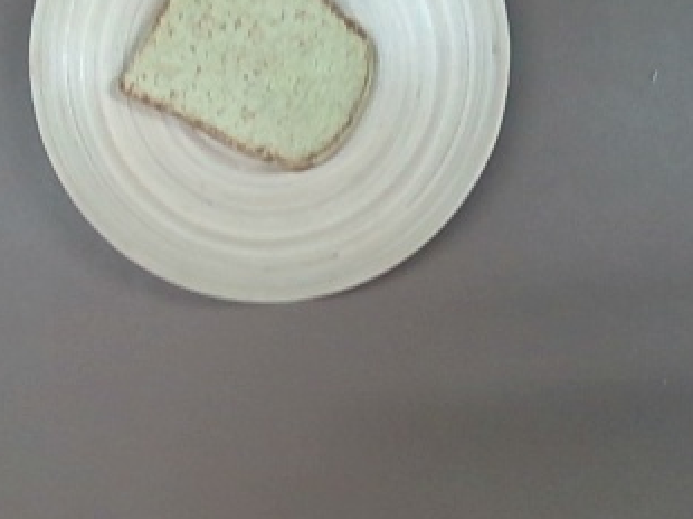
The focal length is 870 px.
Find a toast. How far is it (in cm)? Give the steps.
Location: (249, 50)
Endpoints: (164, 8), (356, 113)
Size in the image = sqrt((356 - 164)^2 + (113 - 8)^2) = 219 px
Real size: about 14.1 cm
Distance from the camera = focal length * real size / size in the image = 870 * 14.1 / 219 = 56.0 cm
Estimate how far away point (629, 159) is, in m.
0.580
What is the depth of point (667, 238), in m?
0.584
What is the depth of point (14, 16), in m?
0.585
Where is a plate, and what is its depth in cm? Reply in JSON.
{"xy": [416, 157], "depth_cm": 56.9}
